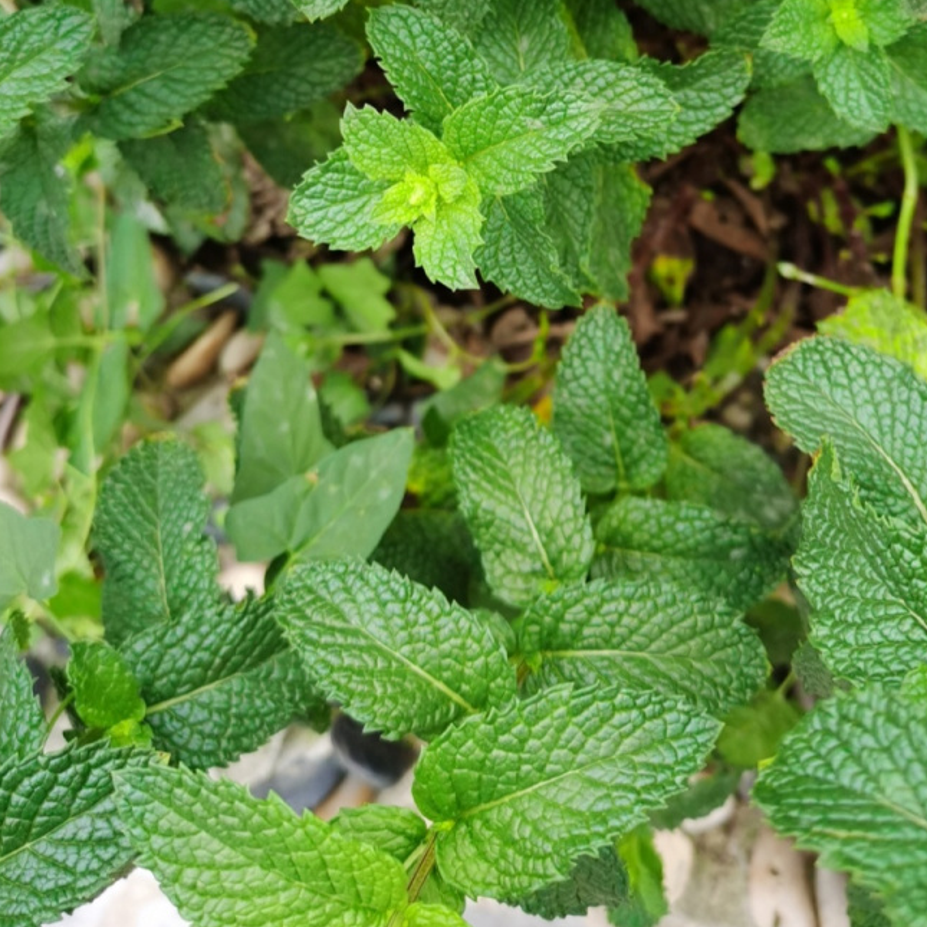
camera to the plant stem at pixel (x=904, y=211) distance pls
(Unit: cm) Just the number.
43.7
